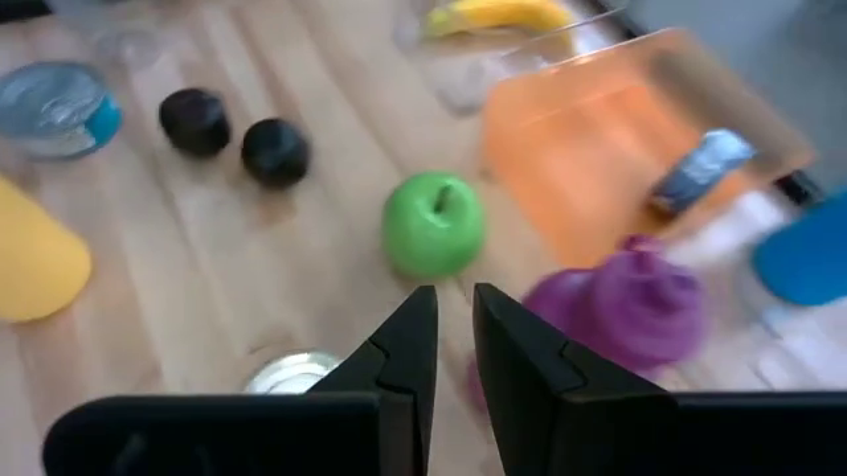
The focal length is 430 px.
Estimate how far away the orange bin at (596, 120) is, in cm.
42.7
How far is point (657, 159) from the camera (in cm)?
44.5
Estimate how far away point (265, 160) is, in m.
0.34
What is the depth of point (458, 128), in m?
0.43
